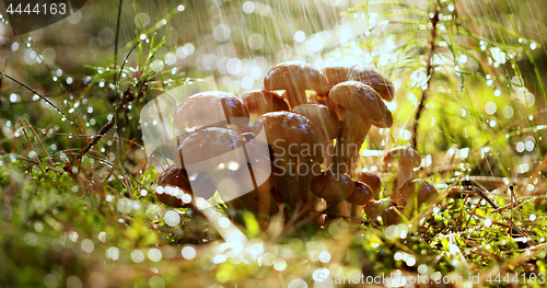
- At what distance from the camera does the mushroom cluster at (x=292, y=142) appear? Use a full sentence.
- From the viewpoint of this photo, the mushroom cluster at (x=292, y=142) is 21.8 centimeters away.
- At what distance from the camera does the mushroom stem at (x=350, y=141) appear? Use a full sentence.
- From the viewpoint of this photo, the mushroom stem at (x=350, y=141) is 27.2 centimeters away.
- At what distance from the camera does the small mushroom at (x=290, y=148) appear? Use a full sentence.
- From the viewpoint of this photo, the small mushroom at (x=290, y=148) is 22.2 centimeters away.
